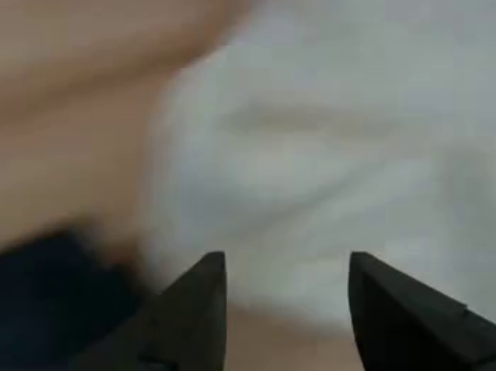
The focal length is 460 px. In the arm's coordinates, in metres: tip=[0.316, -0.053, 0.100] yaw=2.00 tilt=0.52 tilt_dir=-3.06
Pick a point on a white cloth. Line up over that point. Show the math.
White cloth: pixel (430, 121)
Where the gripper would land: (232, 264)
Gap right in the image ≈ 0.104 m
Gap up in the image ≈ 0.074 m
Image right, in the arm's axes = (cos(yaw), sin(yaw)) = (cos(2.00), sin(2.00)) = (-0.416, 0.909)
Image up, in the arm's axes = (-sin(yaw), cos(yaw)) = (-0.909, -0.416)
Move = gap right × image right + gap up × image up = 0.104 × (-0.416, 0.909) + 0.074 × (-0.909, -0.416) = (-0.111, 0.064) m
New position = tip + move = (0.316, -0.053) + (-0.111, 0.064) = (0.205, 0.011) m
Distance to move = √((-0.111)² + 0.064²) = 0.128 m
Lined up before moving (within 0.02 m)? 0.128 ≥ 0.02, so no
